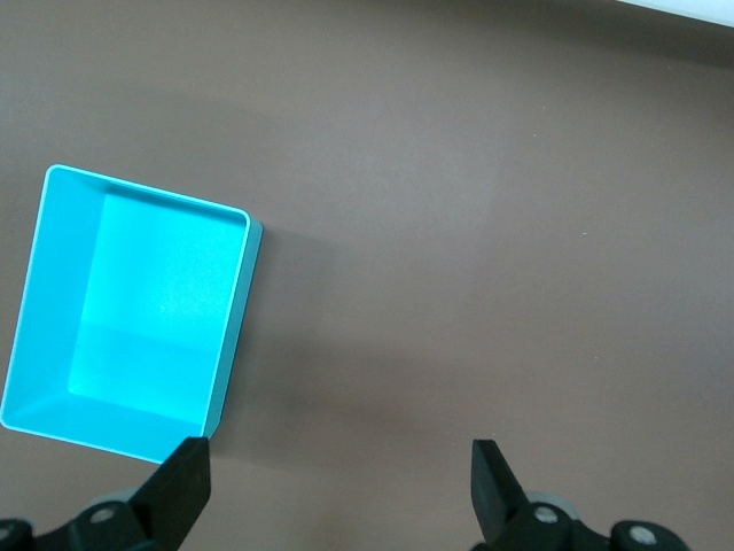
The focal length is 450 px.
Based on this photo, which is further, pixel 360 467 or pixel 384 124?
pixel 360 467

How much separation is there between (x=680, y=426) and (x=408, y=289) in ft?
1.43

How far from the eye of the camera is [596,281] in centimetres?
60.4

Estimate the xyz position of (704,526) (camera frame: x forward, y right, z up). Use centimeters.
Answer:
(64.3, 48.6, -35.7)

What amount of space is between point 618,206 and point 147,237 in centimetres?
63.7

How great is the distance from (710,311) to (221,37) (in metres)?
0.75

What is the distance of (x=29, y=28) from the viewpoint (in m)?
0.57

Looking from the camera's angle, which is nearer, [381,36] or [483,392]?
[381,36]

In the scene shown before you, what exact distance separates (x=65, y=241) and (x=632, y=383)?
77.1 cm

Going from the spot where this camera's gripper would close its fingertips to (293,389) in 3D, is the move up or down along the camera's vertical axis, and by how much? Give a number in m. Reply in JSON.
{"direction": "down", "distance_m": 0.091}

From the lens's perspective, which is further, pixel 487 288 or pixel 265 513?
pixel 265 513

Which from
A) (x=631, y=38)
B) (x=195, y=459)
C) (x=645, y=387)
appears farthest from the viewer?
(x=645, y=387)

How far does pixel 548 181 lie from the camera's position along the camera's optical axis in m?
0.59

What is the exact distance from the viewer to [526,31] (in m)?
0.57

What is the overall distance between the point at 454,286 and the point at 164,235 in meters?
0.40

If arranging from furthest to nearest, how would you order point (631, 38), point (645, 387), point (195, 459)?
1. point (645, 387)
2. point (631, 38)
3. point (195, 459)

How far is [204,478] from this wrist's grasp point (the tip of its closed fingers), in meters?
0.05

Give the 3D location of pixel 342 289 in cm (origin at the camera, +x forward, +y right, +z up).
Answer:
(60.8, -3.9, -1.3)

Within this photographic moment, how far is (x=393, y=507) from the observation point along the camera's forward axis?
2.111 ft

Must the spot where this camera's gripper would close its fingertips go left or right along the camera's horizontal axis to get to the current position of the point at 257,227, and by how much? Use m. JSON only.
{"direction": "left", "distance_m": 0.134}

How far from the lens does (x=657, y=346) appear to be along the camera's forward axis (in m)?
0.61

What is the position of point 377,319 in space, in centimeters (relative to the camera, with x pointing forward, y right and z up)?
(61.2, 1.0, -5.4)

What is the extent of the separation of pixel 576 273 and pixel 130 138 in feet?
2.06

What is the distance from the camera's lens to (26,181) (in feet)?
1.95

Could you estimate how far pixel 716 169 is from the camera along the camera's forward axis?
0.58 m

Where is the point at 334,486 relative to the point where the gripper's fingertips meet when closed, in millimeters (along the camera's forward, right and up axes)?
(476, -42, -235)

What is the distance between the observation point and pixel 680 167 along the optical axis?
0.58 meters
